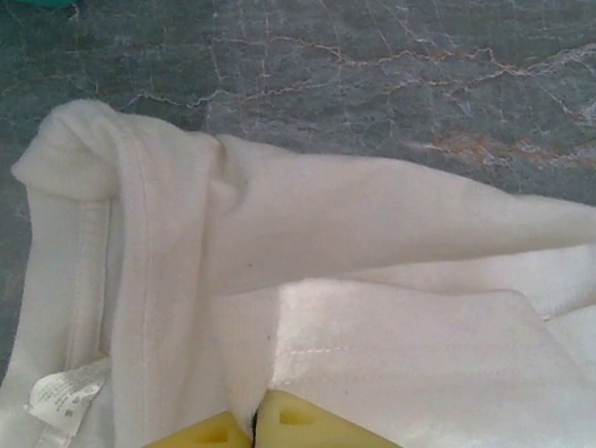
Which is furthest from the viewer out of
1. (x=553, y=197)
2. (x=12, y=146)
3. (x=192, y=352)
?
(x=553, y=197)

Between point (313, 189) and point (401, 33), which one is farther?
point (401, 33)

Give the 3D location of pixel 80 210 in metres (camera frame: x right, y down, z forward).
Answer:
(-0.073, -0.004, 0.167)

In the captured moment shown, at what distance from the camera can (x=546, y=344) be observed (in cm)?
17.3

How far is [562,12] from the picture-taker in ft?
0.65

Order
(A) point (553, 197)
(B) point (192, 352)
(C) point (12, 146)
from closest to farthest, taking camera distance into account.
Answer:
(B) point (192, 352), (C) point (12, 146), (A) point (553, 197)

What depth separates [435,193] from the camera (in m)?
0.18

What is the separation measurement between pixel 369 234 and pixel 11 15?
0.15m

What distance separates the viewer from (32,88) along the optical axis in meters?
0.17

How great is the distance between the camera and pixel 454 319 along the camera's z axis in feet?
0.55

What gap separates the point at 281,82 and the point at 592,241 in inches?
4.73

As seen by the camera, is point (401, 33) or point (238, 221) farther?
point (401, 33)

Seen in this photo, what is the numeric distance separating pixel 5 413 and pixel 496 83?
20.6cm

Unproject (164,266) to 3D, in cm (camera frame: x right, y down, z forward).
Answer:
(-4.0, 1.3, 15.1)

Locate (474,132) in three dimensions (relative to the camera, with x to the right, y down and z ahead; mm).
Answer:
(63, -33, 193)

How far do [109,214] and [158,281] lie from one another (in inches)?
1.33

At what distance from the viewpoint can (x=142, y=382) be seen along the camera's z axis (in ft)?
0.48

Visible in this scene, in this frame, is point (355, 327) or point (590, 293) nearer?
point (355, 327)

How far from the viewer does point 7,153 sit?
174 millimetres

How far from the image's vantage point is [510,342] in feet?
0.56

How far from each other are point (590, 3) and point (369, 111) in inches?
3.56

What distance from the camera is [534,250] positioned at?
0.18 metres

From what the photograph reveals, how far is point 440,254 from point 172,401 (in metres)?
0.10
